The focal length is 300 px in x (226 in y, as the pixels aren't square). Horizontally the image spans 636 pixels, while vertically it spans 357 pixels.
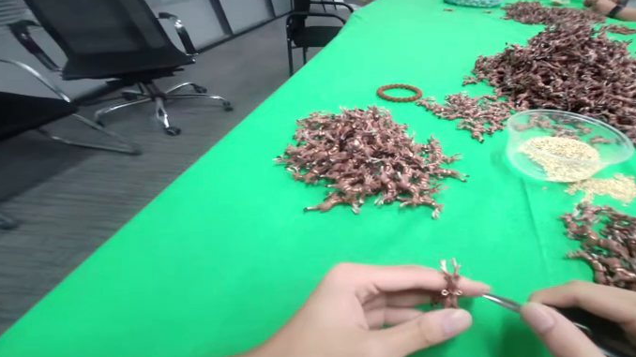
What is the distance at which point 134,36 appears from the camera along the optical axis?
2199 millimetres

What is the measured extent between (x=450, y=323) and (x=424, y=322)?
0.015m

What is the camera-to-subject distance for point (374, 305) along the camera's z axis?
20.3cm

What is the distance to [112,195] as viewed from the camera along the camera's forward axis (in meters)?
1.533

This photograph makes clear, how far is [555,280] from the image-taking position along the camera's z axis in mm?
215

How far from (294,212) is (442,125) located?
27.6cm

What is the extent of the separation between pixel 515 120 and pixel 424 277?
15.24 inches

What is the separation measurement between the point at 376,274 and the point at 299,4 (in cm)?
238.8

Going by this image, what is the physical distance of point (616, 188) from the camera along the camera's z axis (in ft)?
0.893

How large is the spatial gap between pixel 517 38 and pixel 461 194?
0.929m

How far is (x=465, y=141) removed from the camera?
0.379 metres

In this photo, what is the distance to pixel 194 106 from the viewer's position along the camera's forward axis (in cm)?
199.4

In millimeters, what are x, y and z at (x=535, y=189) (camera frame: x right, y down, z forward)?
(250, 19, 293)

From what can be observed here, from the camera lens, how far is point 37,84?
135.1 centimetres

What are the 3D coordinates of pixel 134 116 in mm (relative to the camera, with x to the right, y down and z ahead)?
(-970, -473, 1984)

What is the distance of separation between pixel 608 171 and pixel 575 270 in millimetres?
204

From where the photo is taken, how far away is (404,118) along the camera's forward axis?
448mm

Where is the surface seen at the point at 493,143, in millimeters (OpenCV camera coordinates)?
(246, -66, 368)
